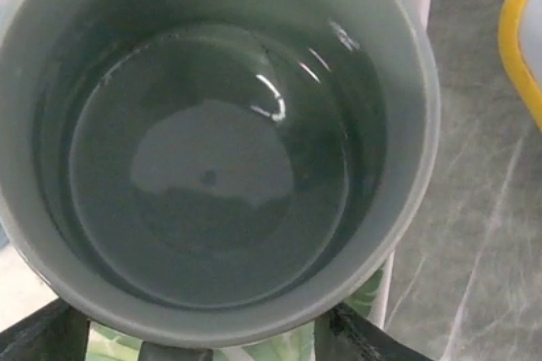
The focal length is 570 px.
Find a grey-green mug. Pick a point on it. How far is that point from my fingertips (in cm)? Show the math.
Where the fingertips would meet: pixel (200, 308), depth ≈ 14.9 cm
Grey-green mug: pixel (206, 107), depth ≈ 14.0 cm
Ahead = object depth - fingertip depth = 14.0 - 14.9 = -0.9 cm
Right of the fingertips ≈ 0.2 cm
Down from the fingertips ≈ -5.0 cm
Straight-line distance = √(ahead² + right² + down²) = √((-0.9)² + 0.2² + (-5.0)²) = 5.1 cm
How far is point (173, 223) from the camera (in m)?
0.140
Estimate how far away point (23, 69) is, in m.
0.111
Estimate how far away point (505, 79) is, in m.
0.200
